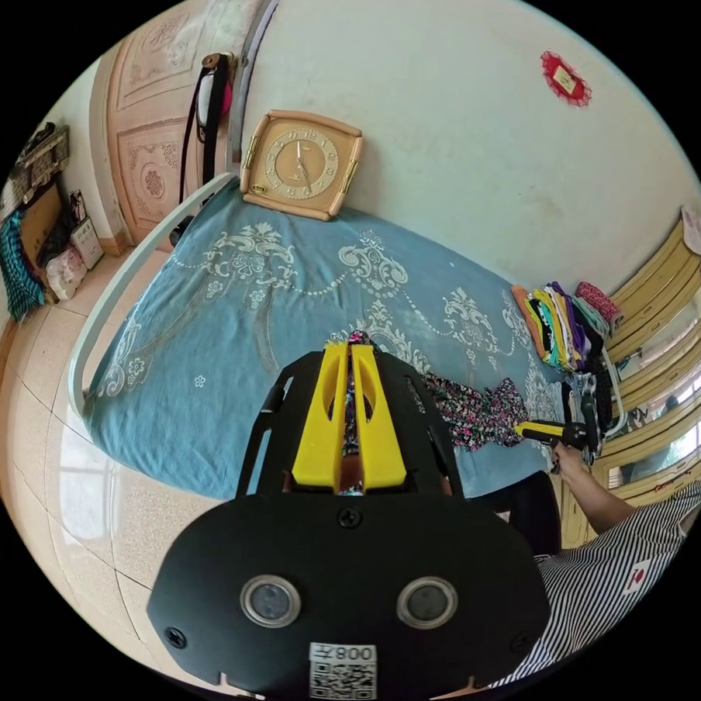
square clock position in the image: (x=300, y=164)
